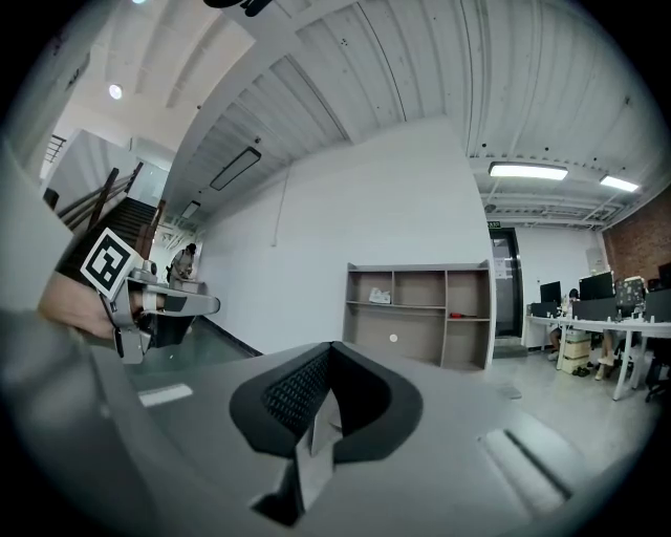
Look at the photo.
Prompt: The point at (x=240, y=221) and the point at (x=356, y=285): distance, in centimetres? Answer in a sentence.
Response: The direct distance between the point at (x=240, y=221) and the point at (x=356, y=285) works out to 224.9 centimetres.

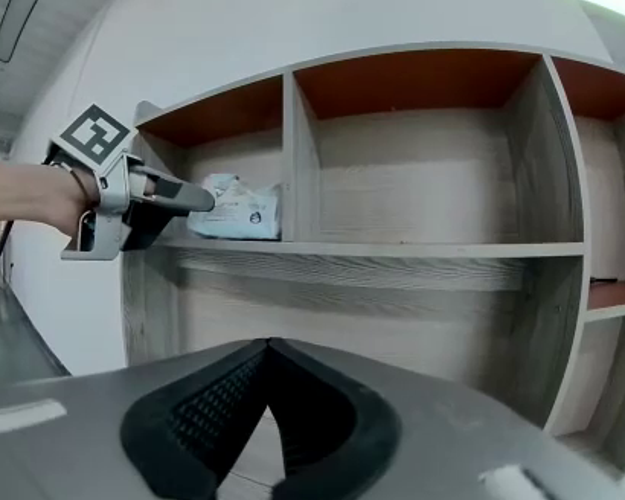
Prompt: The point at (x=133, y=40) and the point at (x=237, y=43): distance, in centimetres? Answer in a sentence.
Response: The direct distance between the point at (x=133, y=40) and the point at (x=237, y=43) works out to 63.1 centimetres.

